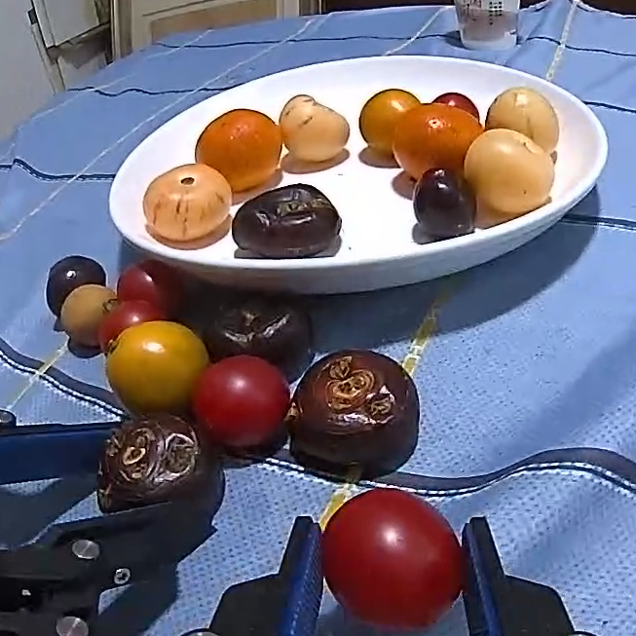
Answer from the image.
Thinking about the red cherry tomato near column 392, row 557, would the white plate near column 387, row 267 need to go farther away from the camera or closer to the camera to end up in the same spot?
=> closer
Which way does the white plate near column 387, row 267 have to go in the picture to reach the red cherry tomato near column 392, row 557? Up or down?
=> down
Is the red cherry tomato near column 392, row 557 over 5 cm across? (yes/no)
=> no
